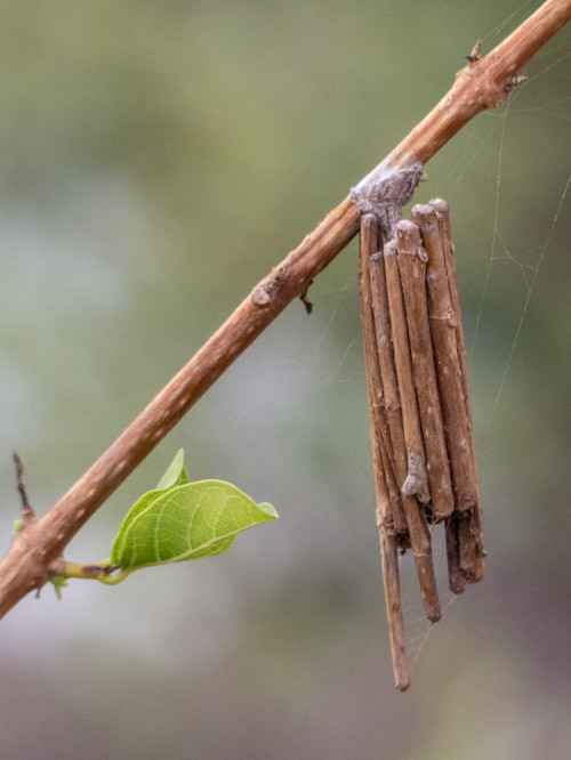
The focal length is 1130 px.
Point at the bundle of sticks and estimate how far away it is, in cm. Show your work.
Pixel: (418, 411)
Edges: (408, 685), (415, 205)
Size in pixels = √((415 - 408)² + (685 - 205)²) = 480 px
Actual size ≈ 3.9 cm
Distance from the camera = focal length · actual size / size in pixels = 1130 · 3.9 / 480 = 9.2 cm
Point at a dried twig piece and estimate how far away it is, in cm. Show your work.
Pixel: (380, 465)
Edges: (363, 218), (401, 687)
Size in pixels = √((401 - 363)² + (687 - 218)²) = 471 px
Actual size ≈ 4.0 cm
Distance from the camera = focal length · actual size / size in pixels = 1130 · 4.0 / 471 = 9.6 cm
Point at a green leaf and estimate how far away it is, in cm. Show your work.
Pixel: (185, 520)
Edges: (113, 543), (270, 504)
Size in pixels = √((270 - 113)² + (543 - 504)²) = 162 px
Actual size ≈ 1.3 cm
Distance from the camera = focal length · actual size / size in pixels = 1130 · 1.3 / 162 = 9.1 cm
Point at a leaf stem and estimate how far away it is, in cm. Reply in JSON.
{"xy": [96, 572], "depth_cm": 9.5}
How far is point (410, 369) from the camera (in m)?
0.09
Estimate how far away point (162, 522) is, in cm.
9.4
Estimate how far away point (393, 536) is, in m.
0.10
